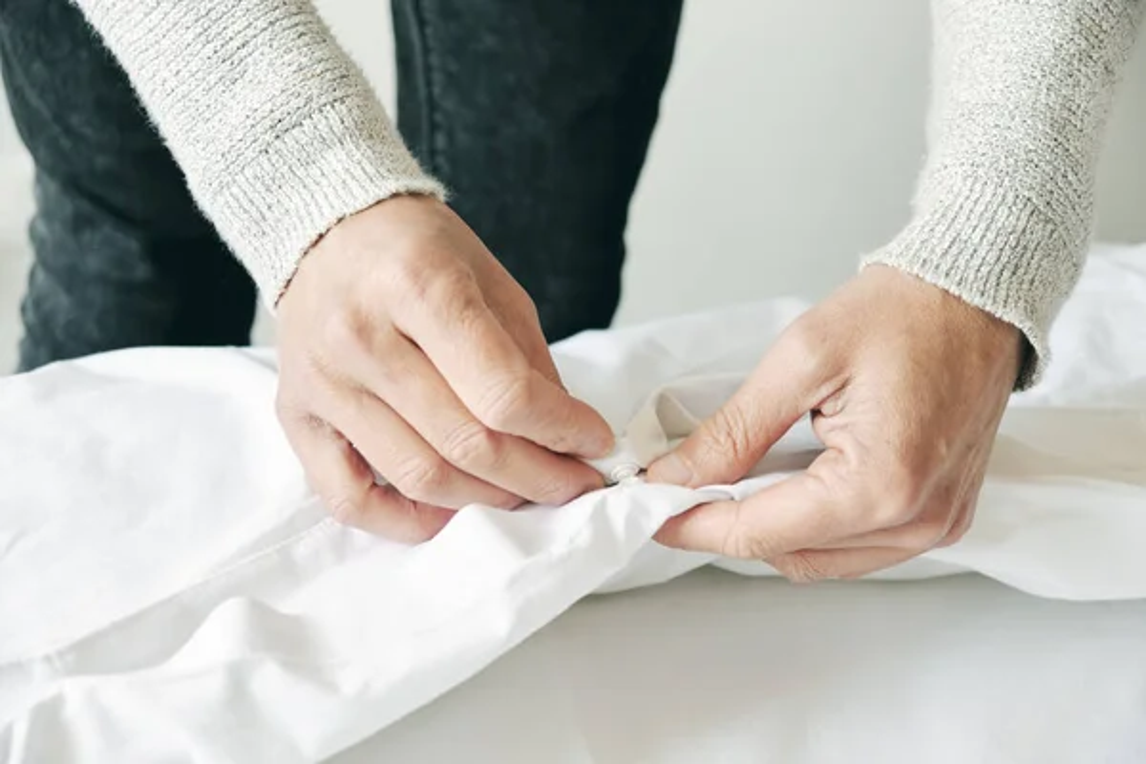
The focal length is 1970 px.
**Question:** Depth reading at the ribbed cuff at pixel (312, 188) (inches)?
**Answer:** 31.7 inches

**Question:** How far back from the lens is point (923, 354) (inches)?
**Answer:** 30.7 inches

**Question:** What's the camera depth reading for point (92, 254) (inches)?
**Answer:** 42.2 inches

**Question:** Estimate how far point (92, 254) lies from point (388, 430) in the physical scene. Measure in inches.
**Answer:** 13.7 inches

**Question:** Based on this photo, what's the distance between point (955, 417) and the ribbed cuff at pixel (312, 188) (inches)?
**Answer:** 10.9 inches

